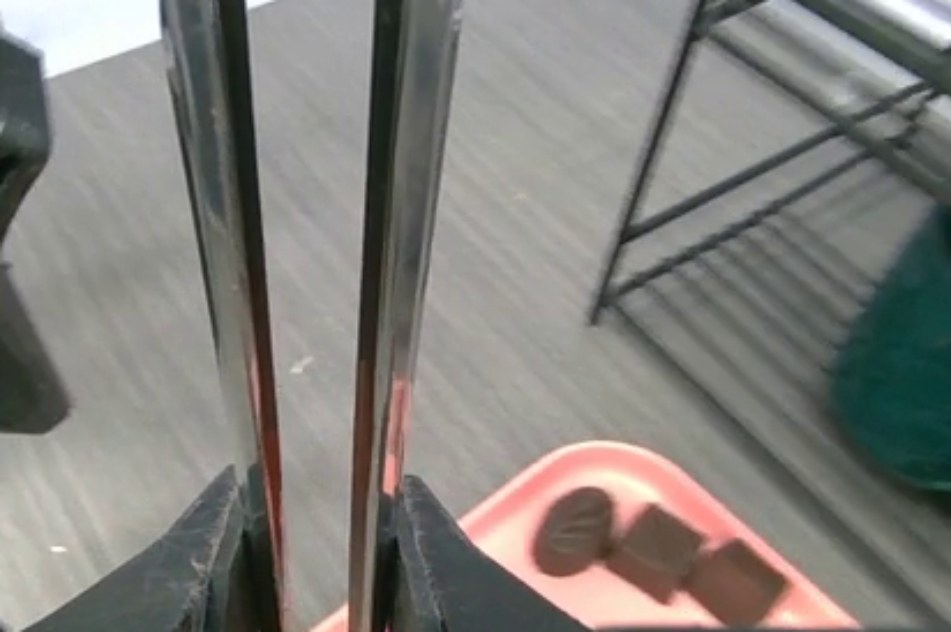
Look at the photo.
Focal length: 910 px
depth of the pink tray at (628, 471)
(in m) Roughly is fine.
~0.33m.
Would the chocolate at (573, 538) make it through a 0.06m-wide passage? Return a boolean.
True
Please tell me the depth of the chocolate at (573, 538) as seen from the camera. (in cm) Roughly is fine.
~31cm.
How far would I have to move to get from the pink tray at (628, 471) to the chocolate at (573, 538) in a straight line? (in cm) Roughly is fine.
~4cm.
